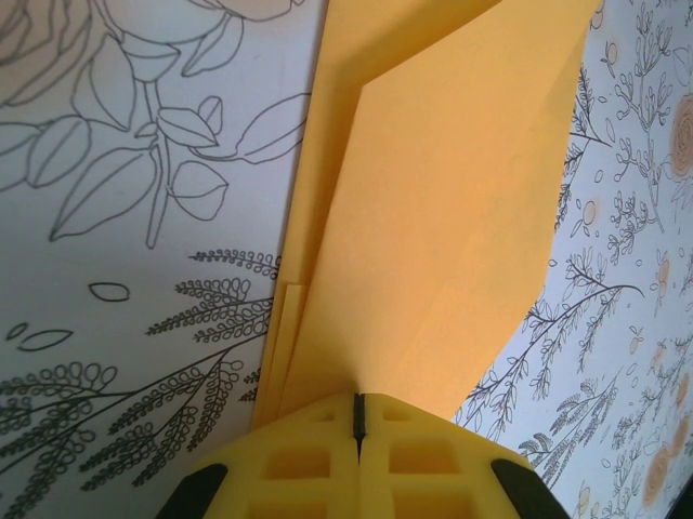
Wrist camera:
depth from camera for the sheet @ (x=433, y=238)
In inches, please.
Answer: 3.9 in from the camera.
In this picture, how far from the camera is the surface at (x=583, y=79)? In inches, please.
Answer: 5.3 in, roughly.
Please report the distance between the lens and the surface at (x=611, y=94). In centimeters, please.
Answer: It's roughly 14.8 cm from the lens.
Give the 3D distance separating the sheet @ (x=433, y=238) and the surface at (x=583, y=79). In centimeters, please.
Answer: Around 8.5 cm.
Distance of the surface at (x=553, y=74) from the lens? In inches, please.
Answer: Estimated at 4.6 in.
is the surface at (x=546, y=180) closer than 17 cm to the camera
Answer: yes
